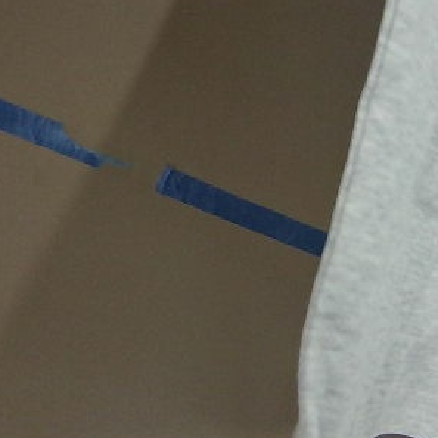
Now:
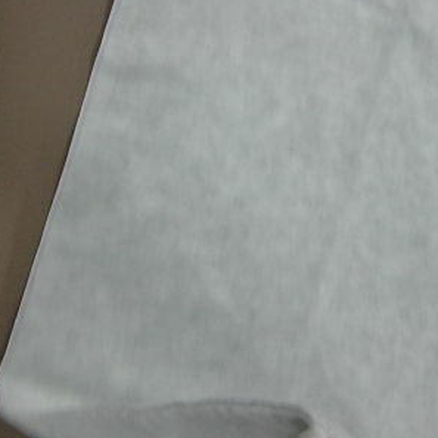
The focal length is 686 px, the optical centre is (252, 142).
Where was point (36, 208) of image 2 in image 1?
out of view
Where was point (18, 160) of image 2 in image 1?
out of view
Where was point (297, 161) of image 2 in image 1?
out of view
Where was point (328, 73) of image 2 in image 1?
out of view
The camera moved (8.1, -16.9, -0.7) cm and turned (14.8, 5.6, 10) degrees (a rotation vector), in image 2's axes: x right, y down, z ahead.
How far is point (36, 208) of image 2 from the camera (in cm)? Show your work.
Match in image 1: out of view, so can't triangulate
Estimated depth ≈ 27.0 cm
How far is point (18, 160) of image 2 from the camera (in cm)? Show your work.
Match in image 1: out of view, so can't triangulate
Estimated depth ≈ 27.0 cm
